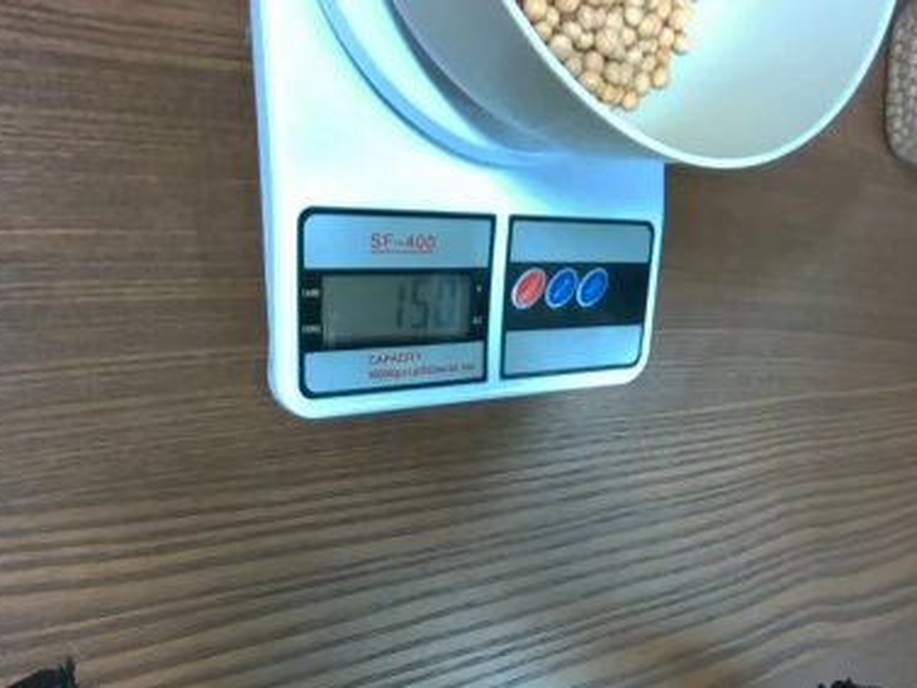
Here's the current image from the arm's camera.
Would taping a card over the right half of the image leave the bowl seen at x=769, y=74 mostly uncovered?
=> no
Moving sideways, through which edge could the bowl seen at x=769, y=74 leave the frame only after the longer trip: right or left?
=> left
